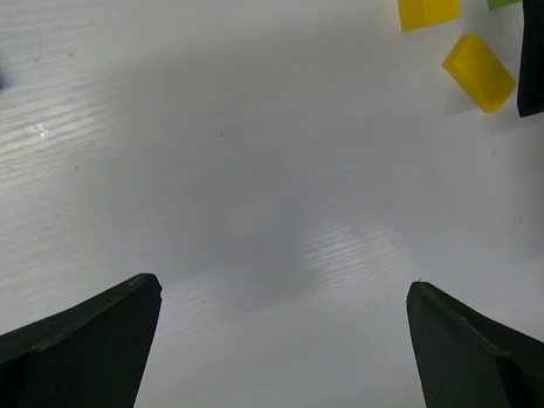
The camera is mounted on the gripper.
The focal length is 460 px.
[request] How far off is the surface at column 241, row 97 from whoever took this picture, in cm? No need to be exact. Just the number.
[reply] 27
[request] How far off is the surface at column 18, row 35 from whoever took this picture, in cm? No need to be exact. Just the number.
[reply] 23
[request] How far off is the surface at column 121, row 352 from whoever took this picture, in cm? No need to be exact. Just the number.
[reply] 12
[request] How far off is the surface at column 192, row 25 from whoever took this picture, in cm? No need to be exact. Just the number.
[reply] 25
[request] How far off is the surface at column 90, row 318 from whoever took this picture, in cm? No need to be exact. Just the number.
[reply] 11
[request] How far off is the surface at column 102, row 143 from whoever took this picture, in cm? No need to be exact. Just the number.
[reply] 25
